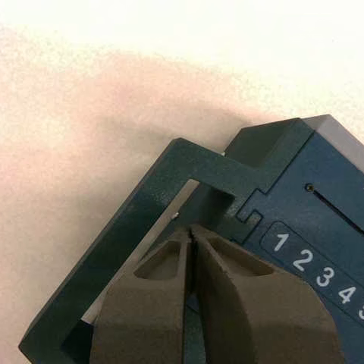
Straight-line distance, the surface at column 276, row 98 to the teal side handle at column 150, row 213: 14.9cm.
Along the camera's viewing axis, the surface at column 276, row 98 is 24.5cm out.
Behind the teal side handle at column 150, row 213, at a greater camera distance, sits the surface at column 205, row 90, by 8.9cm.
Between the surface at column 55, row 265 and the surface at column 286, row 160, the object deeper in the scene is the surface at column 55, row 265.
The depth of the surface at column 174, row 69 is 23.2cm.
